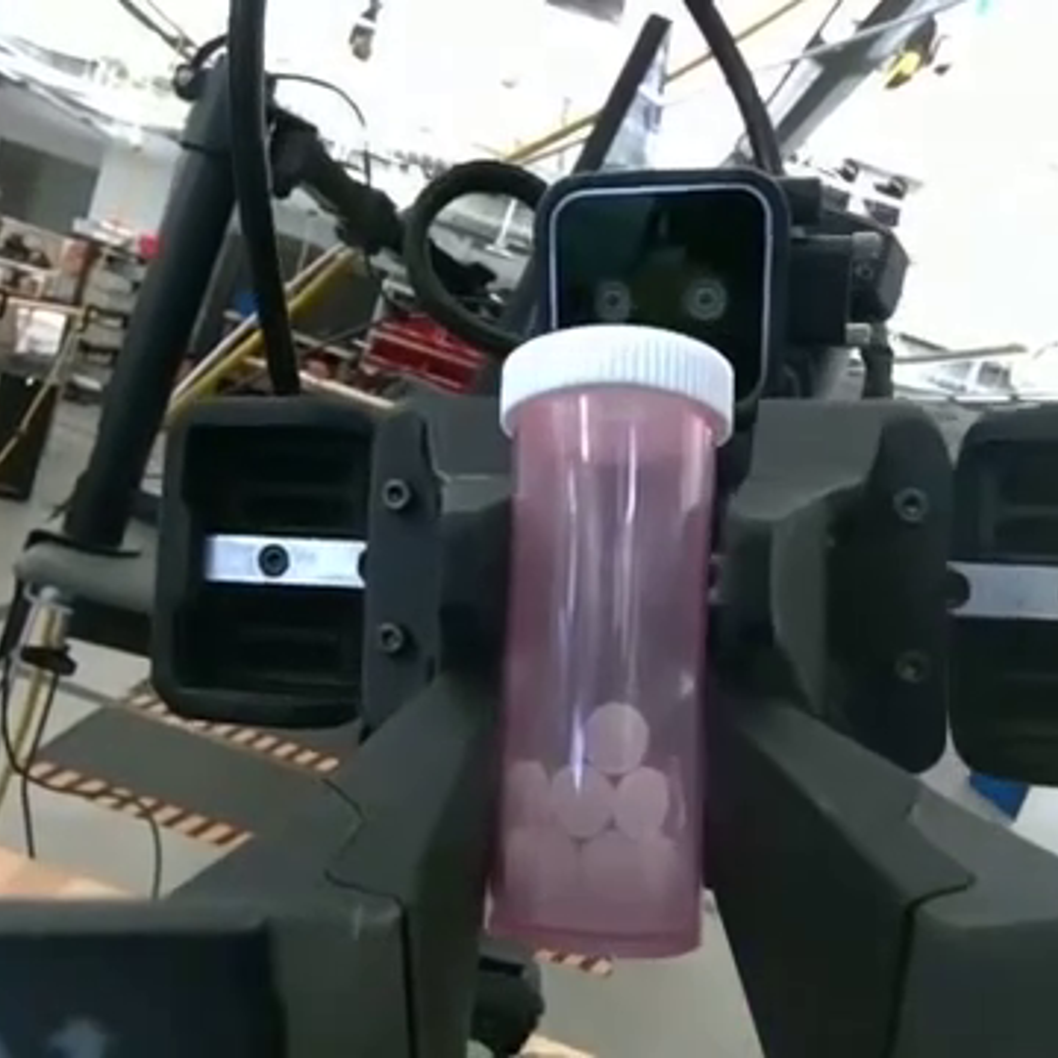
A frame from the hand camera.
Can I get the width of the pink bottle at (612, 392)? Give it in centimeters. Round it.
2 centimeters
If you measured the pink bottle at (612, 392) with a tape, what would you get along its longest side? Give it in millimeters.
62 millimeters
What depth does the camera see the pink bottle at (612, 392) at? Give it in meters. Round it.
0.10 meters
